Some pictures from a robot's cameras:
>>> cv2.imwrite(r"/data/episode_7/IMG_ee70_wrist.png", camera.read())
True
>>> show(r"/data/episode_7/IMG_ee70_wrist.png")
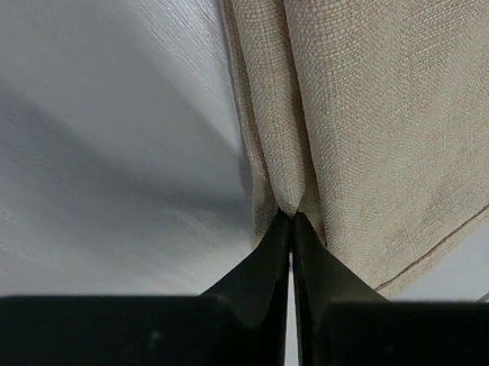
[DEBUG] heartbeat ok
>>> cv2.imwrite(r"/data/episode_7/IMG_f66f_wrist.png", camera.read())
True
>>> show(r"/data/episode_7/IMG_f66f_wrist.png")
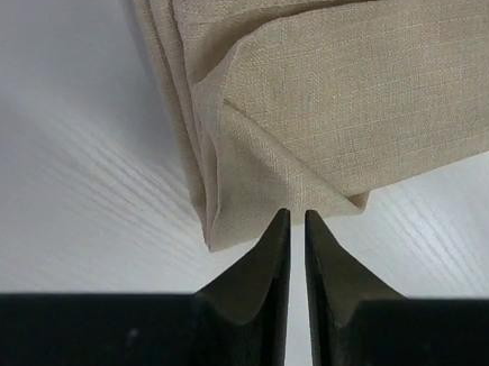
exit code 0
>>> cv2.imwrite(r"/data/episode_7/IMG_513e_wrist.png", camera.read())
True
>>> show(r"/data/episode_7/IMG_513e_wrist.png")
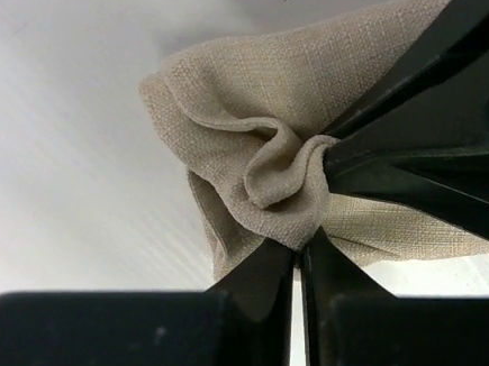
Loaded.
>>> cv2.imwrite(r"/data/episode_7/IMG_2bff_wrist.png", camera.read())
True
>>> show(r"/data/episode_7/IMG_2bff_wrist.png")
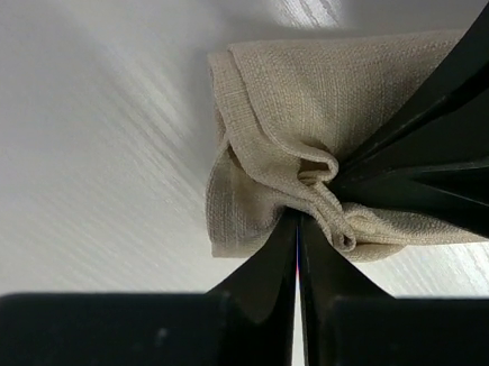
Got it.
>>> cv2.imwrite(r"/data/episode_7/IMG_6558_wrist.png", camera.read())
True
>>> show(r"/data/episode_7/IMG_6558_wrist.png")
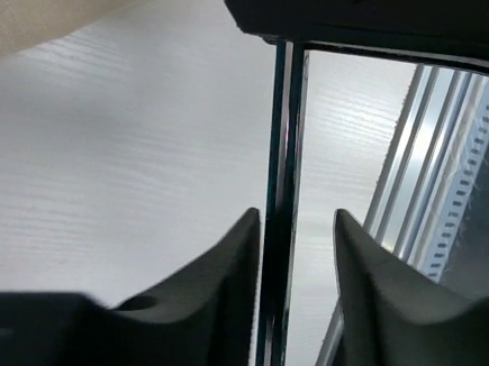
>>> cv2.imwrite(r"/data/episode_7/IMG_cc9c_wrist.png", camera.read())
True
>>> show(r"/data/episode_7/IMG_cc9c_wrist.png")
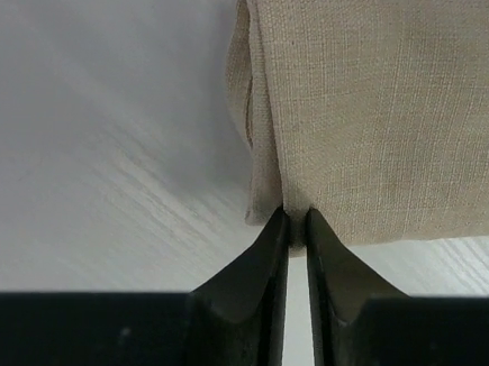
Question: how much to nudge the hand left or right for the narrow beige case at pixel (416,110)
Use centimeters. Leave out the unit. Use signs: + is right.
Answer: +3.9

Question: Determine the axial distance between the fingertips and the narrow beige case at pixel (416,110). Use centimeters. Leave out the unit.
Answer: 2.2

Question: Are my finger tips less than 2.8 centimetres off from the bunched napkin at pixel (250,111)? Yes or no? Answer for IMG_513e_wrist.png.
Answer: no

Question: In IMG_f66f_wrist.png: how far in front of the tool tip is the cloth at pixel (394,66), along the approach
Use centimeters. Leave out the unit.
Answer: 6.8

